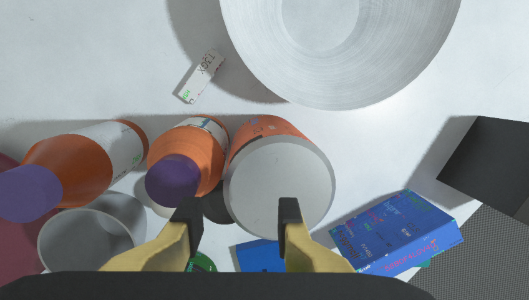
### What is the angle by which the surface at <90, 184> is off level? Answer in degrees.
63 degrees.

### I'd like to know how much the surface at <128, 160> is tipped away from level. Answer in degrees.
90 degrees.

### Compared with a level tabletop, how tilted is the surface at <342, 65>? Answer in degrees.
47 degrees.

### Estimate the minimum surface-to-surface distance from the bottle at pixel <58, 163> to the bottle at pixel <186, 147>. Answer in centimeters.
2.8 cm.

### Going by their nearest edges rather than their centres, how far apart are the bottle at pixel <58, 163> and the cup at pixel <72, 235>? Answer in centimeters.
1.3 cm.

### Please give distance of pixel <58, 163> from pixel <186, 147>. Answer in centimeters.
7.6 cm.

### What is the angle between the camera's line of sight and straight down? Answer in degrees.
15 degrees.

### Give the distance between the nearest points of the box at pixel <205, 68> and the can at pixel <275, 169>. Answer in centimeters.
4.9 cm.

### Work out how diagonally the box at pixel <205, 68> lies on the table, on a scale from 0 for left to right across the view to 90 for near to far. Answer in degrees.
52 degrees.

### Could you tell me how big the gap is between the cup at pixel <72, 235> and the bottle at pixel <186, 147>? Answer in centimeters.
5.5 cm.

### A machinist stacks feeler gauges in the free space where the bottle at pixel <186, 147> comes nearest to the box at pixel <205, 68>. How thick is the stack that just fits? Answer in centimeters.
1.1 cm.

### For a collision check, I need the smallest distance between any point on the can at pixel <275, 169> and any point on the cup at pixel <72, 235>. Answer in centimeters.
9.5 cm.

